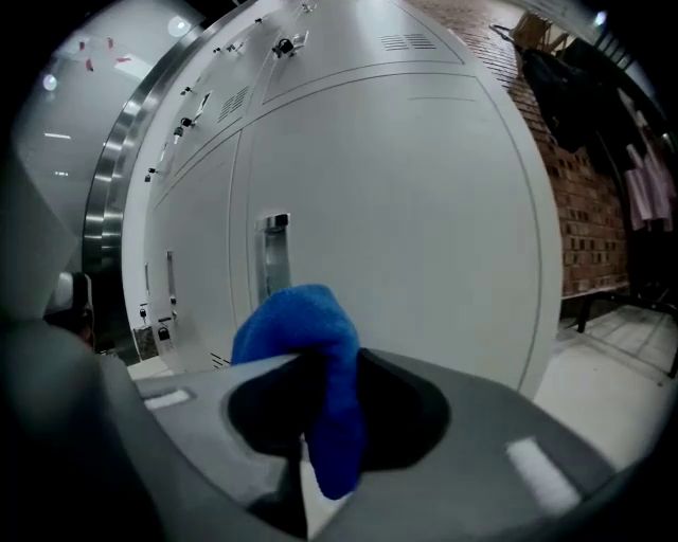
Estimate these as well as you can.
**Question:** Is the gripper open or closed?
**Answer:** Closed on something

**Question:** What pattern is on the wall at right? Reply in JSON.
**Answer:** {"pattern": "brick"}

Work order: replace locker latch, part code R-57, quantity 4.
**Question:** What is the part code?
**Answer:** The part code is R-57.

**Question:** Which is farther away in this picture, the surface at x=444, y=323 or the handle at x=274, y=254? Reply in plain English.
**Answer:** Given the surface at x=444, y=323 and the handle at x=274, y=254, the farther one from the lens is the handle at x=274, y=254.

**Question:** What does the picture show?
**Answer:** A gripper holds a blue cloth in front of pale grey lockers, with a brick wall and hanging clothes to the right.

